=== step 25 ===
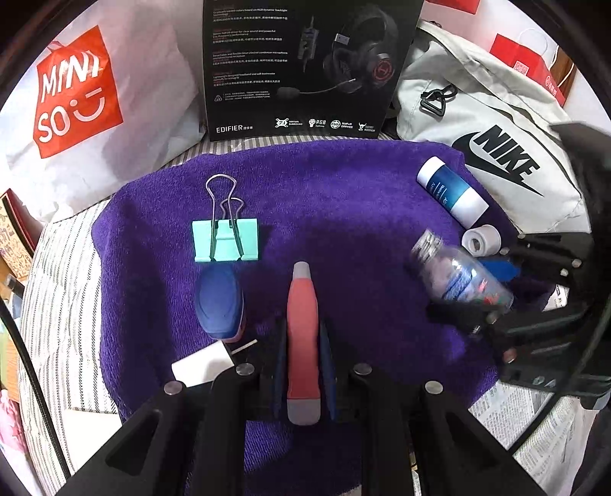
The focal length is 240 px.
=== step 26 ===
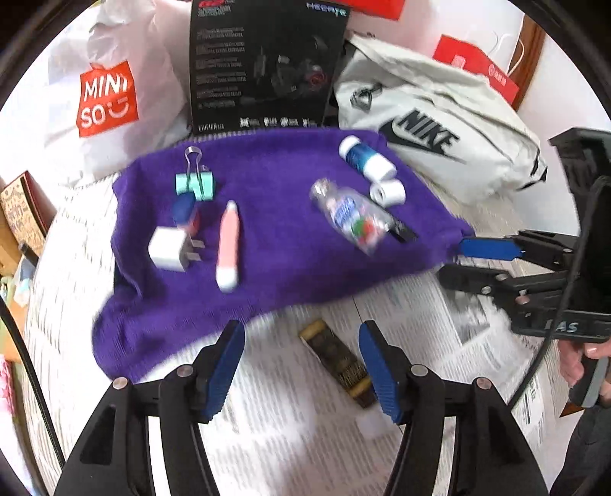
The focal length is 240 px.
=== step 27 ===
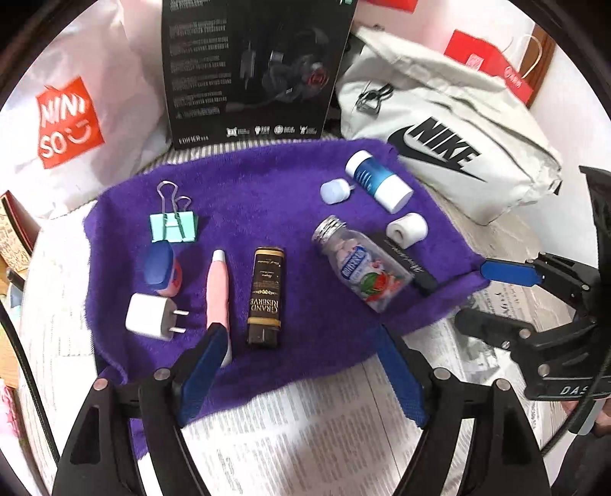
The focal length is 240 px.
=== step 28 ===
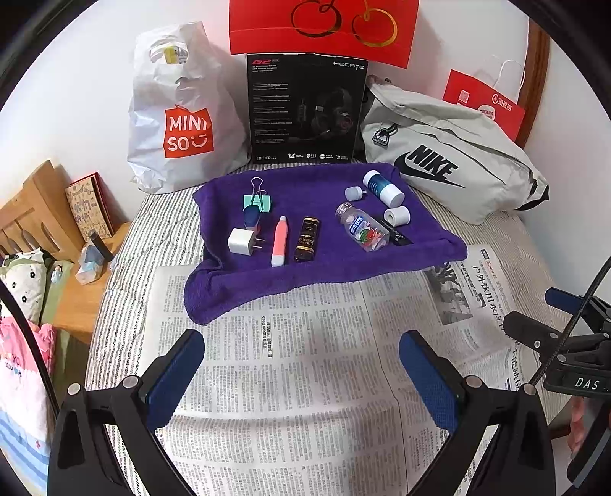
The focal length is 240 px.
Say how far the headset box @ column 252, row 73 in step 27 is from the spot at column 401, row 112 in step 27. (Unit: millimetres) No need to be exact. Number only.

191

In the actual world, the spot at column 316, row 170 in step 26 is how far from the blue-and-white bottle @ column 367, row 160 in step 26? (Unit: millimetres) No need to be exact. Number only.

64

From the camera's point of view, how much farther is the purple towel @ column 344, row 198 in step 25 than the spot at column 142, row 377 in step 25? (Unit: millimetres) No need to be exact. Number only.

101

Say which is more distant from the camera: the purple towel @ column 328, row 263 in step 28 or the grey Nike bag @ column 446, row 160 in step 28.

grey Nike bag

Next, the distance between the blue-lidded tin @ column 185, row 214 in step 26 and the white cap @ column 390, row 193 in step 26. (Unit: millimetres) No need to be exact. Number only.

206

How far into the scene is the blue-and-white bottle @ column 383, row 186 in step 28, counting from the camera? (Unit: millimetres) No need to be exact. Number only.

358

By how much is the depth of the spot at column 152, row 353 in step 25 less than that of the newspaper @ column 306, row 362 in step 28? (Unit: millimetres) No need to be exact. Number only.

127

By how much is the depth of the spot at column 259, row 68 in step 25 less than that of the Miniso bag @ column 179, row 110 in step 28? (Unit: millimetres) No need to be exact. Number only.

103

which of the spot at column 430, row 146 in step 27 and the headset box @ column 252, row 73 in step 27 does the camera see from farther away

spot at column 430, row 146 in step 27

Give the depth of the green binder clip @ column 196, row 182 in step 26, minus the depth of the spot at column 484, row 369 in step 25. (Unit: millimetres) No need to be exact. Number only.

95

